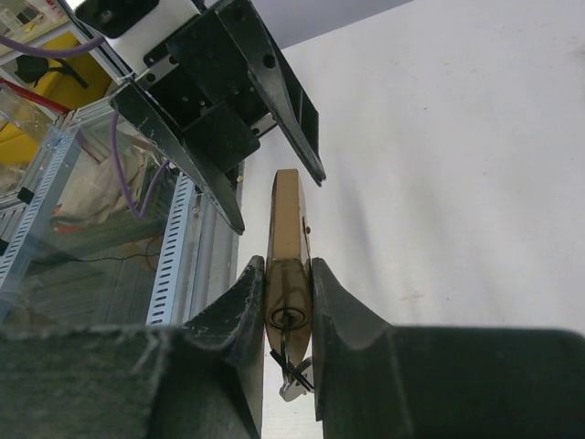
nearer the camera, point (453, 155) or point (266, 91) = point (266, 91)
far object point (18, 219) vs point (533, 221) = point (18, 219)
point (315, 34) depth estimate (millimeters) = 759
